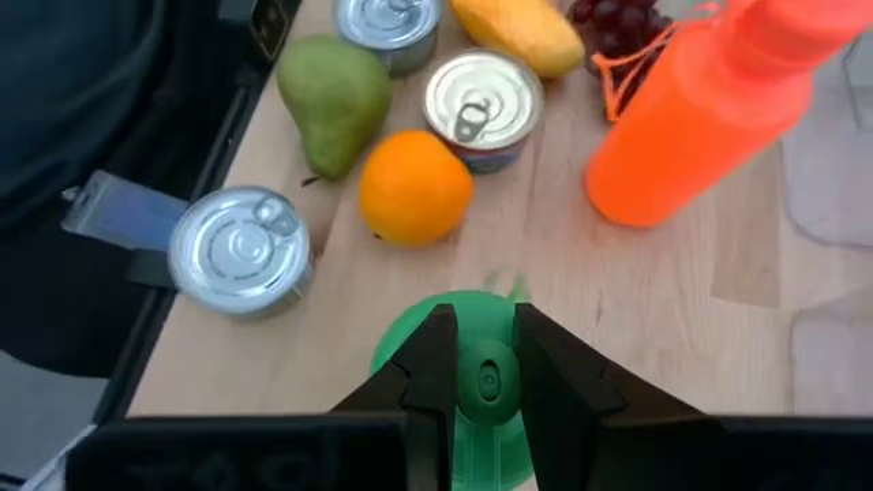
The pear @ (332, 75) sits 288 millimetres from the camera.
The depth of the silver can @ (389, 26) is 342 millimetres.
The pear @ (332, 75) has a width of 73 millimetres.
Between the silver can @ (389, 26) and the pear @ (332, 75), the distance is 86 millimetres.
